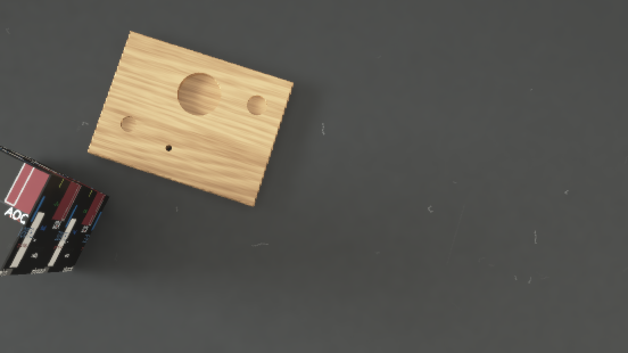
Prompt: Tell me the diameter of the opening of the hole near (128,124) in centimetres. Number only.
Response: 1.1

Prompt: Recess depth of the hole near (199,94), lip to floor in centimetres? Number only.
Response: 0.8

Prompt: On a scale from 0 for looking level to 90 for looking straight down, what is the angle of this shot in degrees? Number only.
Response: 83

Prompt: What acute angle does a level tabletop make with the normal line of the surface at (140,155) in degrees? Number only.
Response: 90

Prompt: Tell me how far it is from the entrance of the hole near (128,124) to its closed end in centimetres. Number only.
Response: 0.3

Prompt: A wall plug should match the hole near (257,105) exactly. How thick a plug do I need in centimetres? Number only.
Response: 1.4

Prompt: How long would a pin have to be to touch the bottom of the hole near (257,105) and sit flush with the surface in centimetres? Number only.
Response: 0.4

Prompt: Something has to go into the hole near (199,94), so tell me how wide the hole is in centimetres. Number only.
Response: 3.0

